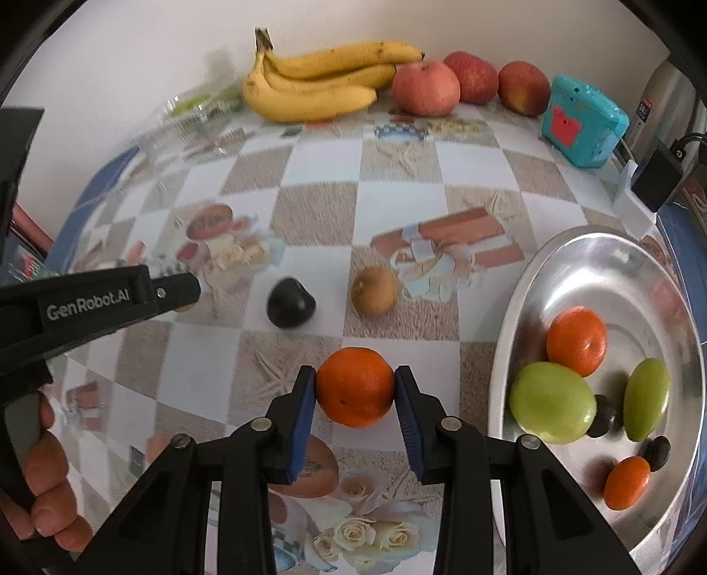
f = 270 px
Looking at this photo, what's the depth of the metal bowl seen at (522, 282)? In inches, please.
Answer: 4.6 in.
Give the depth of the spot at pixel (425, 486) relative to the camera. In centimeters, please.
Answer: 11.3 cm.
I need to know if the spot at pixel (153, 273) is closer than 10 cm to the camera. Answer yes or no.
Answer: No.
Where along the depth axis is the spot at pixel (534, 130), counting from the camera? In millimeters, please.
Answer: 212 mm.
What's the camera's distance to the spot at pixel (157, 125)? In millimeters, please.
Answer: 298 mm.
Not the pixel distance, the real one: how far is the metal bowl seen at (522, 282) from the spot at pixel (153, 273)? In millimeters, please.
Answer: 278 mm.
